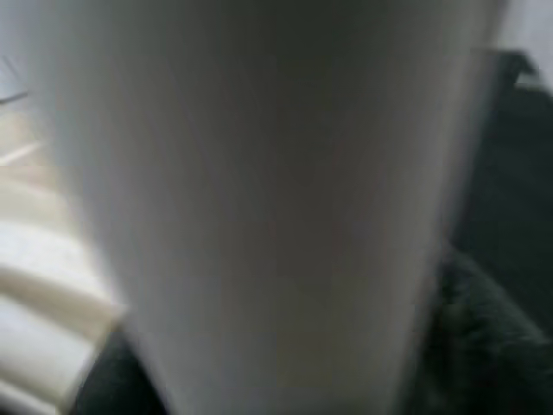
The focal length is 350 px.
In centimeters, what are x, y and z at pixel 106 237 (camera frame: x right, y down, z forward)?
(-3.0, 0.6, 6.1)

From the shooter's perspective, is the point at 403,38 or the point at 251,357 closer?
the point at 403,38

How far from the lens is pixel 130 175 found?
0.05 m

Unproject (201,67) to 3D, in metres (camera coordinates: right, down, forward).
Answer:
(-0.009, -0.016, 0.040)

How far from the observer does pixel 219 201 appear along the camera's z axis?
0.160 ft

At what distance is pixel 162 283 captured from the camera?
0.06 metres

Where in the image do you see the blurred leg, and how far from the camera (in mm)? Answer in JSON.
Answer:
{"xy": [276, 207], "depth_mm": 47}

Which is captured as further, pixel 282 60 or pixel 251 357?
pixel 251 357

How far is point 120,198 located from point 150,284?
17mm

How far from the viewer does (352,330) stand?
0.06 meters

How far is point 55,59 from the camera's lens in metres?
0.04

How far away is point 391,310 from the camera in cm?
5.9

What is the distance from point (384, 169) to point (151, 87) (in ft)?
0.10

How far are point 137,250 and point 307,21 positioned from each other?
1.75 inches

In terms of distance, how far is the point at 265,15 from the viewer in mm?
38

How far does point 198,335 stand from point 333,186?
0.127 feet

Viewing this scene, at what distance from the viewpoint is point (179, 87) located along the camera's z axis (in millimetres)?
42
